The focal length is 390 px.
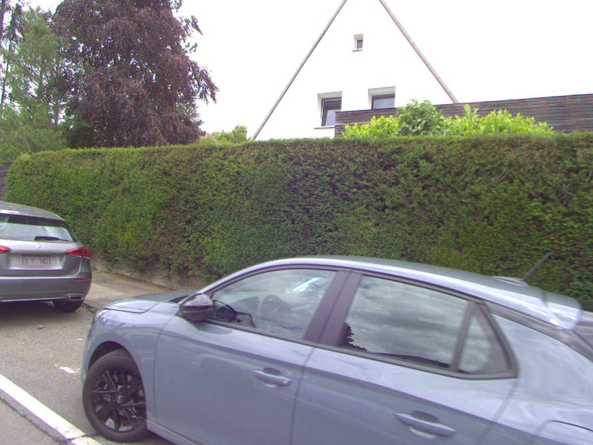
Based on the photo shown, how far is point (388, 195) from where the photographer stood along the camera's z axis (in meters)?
5.06

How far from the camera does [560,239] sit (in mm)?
4080

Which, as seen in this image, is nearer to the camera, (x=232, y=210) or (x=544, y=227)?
(x=544, y=227)

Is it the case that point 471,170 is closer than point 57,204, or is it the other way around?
point 471,170

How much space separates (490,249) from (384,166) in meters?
1.68

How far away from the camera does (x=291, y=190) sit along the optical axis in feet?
19.2

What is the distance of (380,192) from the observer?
16.7 feet

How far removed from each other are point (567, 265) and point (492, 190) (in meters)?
1.06

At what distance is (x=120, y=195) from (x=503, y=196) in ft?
23.3

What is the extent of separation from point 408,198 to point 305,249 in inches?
64.3

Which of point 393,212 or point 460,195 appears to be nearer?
point 460,195

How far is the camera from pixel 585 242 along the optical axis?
3920mm

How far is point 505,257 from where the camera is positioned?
4283 millimetres

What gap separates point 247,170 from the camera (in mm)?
6293

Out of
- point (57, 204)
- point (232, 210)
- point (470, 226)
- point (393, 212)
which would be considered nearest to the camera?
point (470, 226)

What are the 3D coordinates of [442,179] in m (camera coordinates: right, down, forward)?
(1.75, -0.50, 4.73)

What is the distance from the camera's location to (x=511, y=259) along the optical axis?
4.27 metres

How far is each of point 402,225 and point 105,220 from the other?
6.50 m

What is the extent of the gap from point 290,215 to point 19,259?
136 inches

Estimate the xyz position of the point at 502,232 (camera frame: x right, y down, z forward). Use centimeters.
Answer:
(227, 10, 430)

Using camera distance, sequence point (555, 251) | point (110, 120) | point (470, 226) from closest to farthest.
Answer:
1. point (555, 251)
2. point (470, 226)
3. point (110, 120)

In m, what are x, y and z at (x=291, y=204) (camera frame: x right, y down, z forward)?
(-0.07, -0.26, 5.83)

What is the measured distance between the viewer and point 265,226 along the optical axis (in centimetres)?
611
